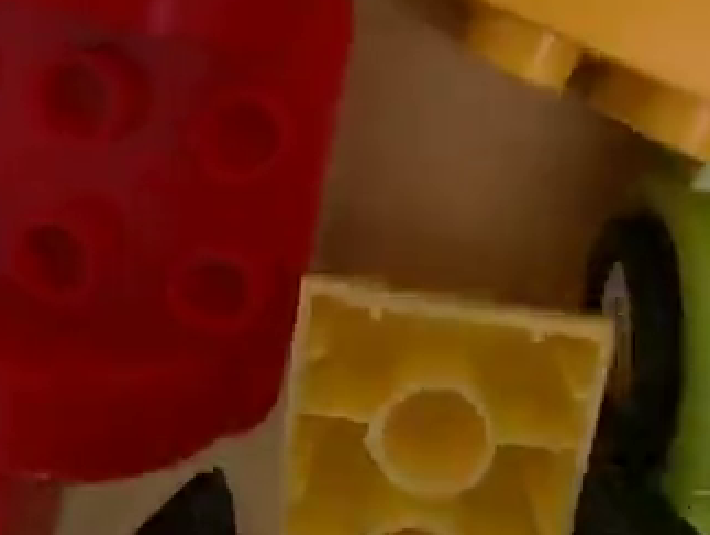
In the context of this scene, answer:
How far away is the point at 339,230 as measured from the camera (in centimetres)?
11.2

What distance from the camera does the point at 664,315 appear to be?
0.275 feet

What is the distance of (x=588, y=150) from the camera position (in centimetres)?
10.7

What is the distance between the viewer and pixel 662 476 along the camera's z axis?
3.33 inches

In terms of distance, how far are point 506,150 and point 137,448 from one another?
56 millimetres

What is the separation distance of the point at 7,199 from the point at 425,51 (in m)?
0.05

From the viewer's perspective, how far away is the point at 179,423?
0.296 ft

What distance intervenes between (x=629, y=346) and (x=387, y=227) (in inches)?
1.45

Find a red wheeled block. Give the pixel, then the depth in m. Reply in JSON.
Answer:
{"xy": [102, 14], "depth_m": 0.077}

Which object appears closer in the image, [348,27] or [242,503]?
[348,27]

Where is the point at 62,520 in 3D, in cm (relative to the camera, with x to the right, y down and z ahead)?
(-4.1, 3.6, 12.7)

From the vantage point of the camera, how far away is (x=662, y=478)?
0.09 m

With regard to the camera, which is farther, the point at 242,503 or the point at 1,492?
the point at 242,503

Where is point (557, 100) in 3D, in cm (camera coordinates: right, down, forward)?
(2.5, -2.1, 10.5)

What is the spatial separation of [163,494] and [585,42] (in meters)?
0.09

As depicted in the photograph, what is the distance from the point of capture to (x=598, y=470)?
0.09 metres

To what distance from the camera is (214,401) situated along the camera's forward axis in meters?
0.09

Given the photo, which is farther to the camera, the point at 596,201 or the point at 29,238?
the point at 596,201
